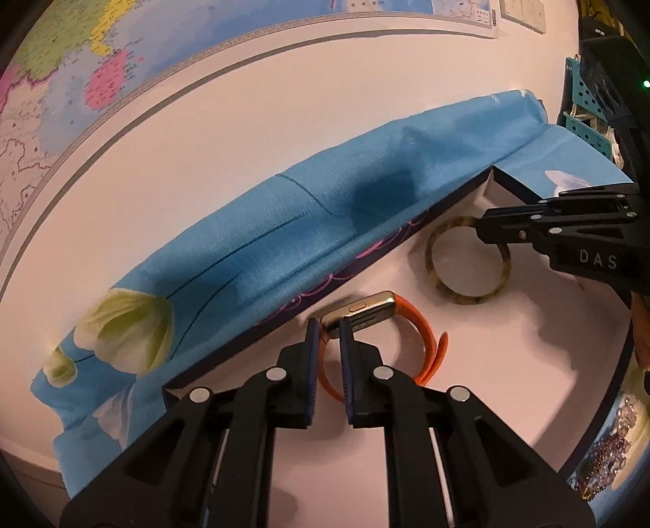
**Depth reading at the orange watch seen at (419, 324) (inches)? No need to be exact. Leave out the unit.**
5

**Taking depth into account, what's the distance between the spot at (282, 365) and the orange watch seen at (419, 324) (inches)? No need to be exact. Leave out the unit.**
3

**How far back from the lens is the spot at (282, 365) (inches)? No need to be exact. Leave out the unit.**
3

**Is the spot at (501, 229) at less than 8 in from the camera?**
yes

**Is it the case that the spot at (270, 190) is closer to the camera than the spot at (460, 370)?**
no

